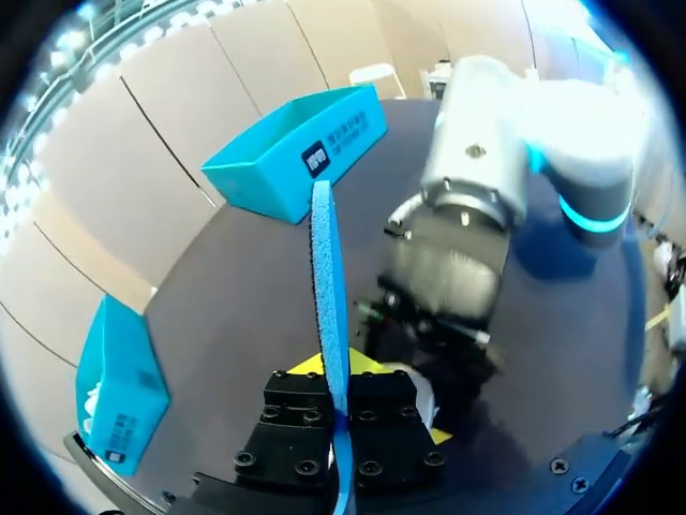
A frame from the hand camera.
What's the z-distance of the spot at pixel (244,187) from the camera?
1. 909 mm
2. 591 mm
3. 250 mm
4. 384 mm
4. 384 mm
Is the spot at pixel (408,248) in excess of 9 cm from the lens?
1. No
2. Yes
2. Yes
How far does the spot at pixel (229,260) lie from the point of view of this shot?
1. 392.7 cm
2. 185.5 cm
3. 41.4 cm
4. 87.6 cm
3. 41.4 cm
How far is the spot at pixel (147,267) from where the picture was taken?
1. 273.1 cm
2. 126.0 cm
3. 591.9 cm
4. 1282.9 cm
2. 126.0 cm
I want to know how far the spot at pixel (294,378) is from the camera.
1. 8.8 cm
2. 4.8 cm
1. 8.8 cm
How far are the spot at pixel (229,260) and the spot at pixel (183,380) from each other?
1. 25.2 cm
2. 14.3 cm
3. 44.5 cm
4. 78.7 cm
1. 25.2 cm
